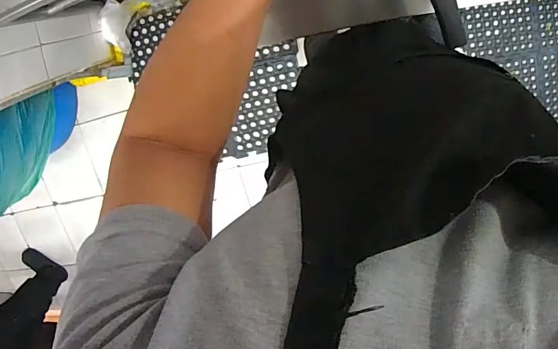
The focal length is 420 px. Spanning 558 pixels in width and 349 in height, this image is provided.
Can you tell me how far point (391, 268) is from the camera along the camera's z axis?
0.720ft

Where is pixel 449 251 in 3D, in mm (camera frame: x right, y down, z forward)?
(99, 48, 233)

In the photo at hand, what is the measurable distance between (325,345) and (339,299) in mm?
26

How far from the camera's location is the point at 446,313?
20.0 cm

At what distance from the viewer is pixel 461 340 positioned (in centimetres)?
18.3

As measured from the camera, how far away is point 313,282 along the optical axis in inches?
8.44

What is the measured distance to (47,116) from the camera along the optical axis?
4.163ft

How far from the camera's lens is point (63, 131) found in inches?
57.94

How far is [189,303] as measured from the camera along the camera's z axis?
0.717 feet

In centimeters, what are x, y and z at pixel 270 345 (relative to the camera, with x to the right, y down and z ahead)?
(-0.7, 8.3, 19.4)

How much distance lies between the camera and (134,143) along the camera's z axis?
0.342 meters

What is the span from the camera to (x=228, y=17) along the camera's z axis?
33.6cm

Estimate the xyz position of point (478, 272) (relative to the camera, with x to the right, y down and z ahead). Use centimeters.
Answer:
(10.8, 5.7, 21.3)
